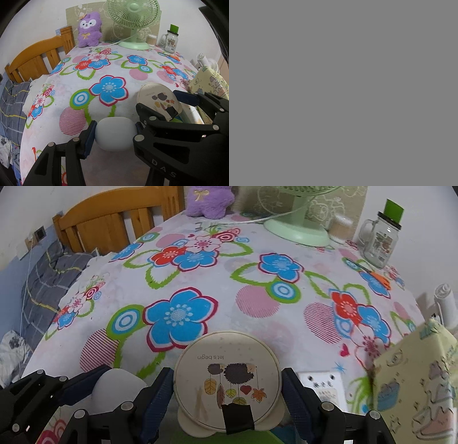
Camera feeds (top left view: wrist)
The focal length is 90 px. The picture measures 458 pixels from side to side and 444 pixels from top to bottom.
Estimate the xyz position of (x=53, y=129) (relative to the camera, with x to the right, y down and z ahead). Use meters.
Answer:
(-0.115, 0.056, 0.129)

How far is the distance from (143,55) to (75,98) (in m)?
0.31

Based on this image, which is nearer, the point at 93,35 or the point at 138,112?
the point at 138,112

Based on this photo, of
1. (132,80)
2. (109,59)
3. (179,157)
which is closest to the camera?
(179,157)

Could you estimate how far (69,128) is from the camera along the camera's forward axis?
13.4 centimetres

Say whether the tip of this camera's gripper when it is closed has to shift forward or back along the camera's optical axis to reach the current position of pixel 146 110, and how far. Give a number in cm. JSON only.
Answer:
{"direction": "back", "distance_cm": 3.4}

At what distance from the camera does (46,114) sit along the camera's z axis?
0.15 m

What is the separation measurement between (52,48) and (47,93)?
460 millimetres

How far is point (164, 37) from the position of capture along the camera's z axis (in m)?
0.38

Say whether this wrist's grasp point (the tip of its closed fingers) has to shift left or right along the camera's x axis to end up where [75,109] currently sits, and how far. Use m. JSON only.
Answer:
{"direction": "left", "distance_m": 0.076}

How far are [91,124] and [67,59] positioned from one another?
0.34 m

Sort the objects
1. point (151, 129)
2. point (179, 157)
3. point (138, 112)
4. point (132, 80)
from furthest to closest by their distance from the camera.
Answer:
point (132, 80) > point (138, 112) > point (151, 129) > point (179, 157)

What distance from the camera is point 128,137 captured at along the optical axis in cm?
9.1

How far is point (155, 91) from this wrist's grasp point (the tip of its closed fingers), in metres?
0.08

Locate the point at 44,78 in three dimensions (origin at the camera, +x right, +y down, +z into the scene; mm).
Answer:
(-363, -107, 330)

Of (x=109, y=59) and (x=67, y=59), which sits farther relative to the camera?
(x=67, y=59)

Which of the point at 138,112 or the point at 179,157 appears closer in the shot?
the point at 179,157

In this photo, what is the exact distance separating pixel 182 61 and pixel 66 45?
0.69 m

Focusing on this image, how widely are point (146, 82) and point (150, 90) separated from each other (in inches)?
3.16

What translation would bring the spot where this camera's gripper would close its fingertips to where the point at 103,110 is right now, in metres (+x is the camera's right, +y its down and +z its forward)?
(-0.022, -0.016, 0.029)

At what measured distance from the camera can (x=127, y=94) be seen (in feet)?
0.60

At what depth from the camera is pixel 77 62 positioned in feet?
0.92

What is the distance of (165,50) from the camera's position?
15.93 inches

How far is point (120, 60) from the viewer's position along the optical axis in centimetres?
28.0

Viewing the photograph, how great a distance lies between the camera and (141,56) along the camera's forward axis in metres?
0.31

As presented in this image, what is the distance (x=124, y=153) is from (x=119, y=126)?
0.167ft

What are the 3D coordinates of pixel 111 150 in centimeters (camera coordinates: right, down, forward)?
(-0.4, 5.8, 9.0)
